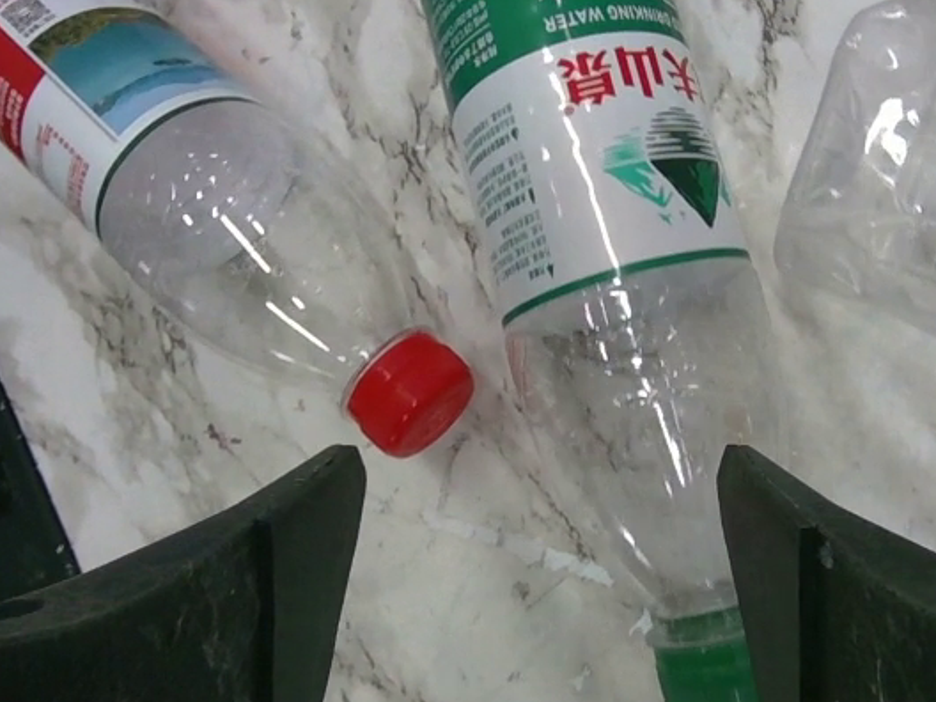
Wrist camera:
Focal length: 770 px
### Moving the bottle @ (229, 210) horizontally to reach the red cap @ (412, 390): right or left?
right

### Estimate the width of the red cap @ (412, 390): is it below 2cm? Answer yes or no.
No

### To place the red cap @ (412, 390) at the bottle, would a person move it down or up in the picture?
up

